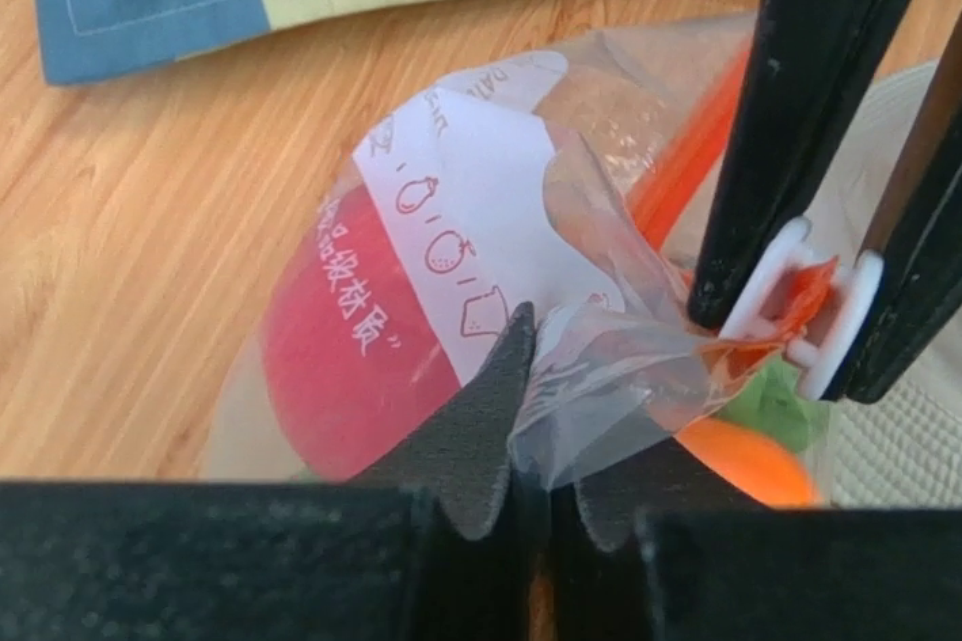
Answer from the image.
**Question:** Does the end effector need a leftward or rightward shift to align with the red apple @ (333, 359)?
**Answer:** left

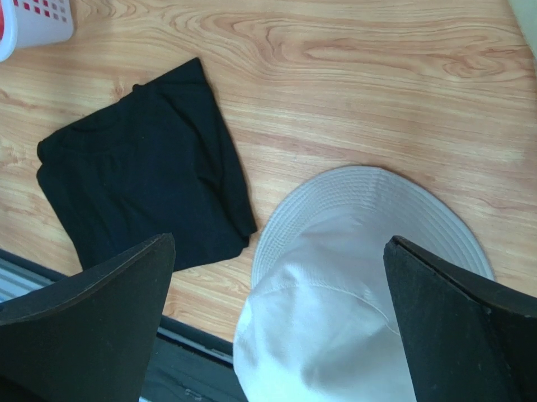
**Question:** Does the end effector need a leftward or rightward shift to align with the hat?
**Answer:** right

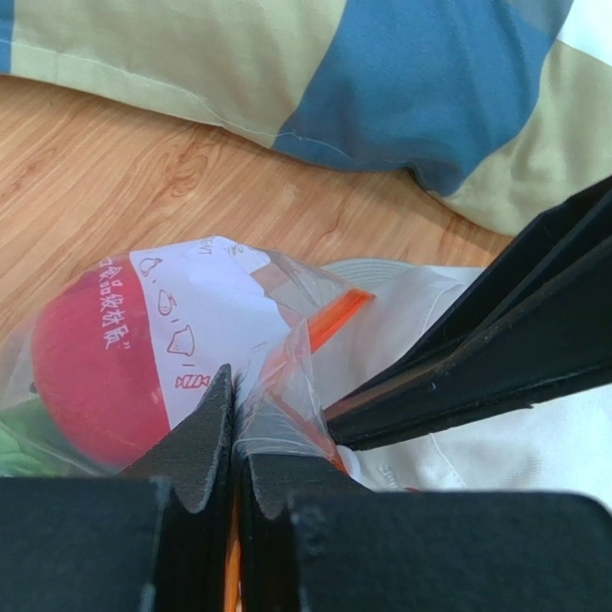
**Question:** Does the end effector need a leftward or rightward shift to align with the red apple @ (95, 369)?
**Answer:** left

